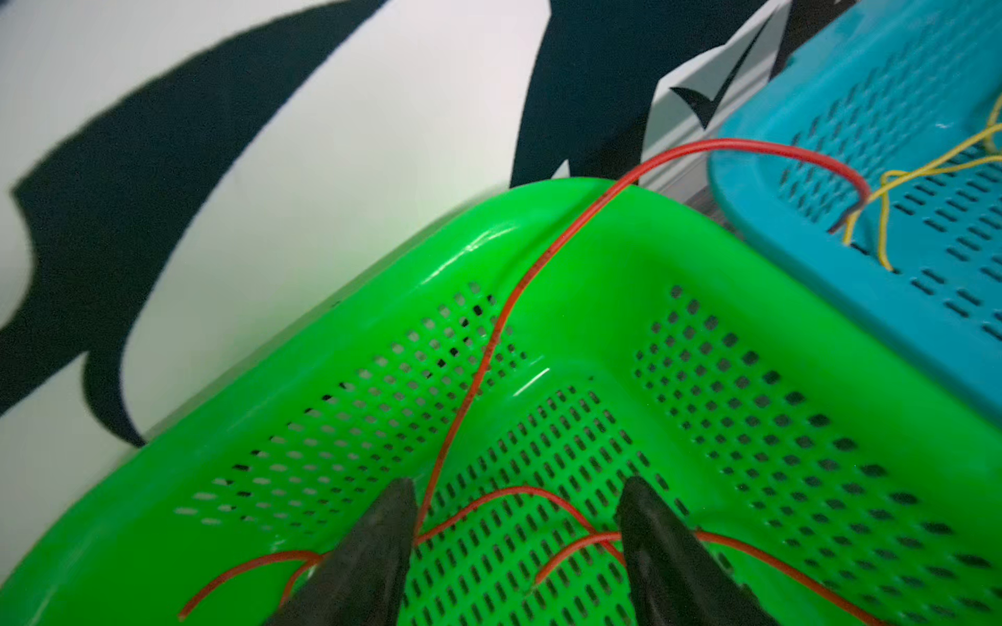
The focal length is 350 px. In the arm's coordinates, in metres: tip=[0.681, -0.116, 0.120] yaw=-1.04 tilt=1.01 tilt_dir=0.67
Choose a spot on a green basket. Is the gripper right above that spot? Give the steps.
Green basket: pixel (680, 370)
Spot straight below the gripper: (549, 506)
Gap right in the image ≈ 0.060 m
Gap up in the image ≈ 0.043 m
Image right, in the arm's axes = (cos(yaw), sin(yaw)) = (cos(-1.04), sin(-1.04)) = (0.506, -0.862)
Image up, in the arm's axes = (-sin(yaw), cos(yaw)) = (0.862, 0.506)
Move = gap right × image right + gap up × image up = 0.060 × (0.506, -0.862) + 0.043 × (0.862, 0.506) = (0.067, -0.030) m
Target = tip + move = (0.681, -0.116) + (0.067, -0.030) = (0.748, -0.146) m
Length of the move = √(0.067² + (-0.030)²) = 0.073 m
Lined up (within 0.02 m)? 0.073 ≥ 0.02, so no
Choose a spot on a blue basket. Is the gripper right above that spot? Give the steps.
Blue basket: pixel (889, 87)
Spot straight below the gripper: (549, 506)
Gap right in the image ≈ 0.162 m
Gap up in the image ≈ 0.142 m
Image right, in the arm's axes = (cos(yaw), sin(yaw)) = (cos(-1.04), sin(-1.04)) = (0.506, -0.862)
Image up, in the arm's axes = (-sin(yaw), cos(yaw)) = (0.862, 0.506)
Move = gap right × image right + gap up × image up = 0.162 × (0.506, -0.862) + 0.142 × (0.862, 0.506) = (0.204, -0.068) m
Target = tip + move = (0.681, -0.116) + (0.204, -0.068) = (0.885, -0.184) m
Length of the move = √(0.204² + (-0.068)²) = 0.215 m
Lined up (within 0.02 m)? 0.215 ≥ 0.02, so no
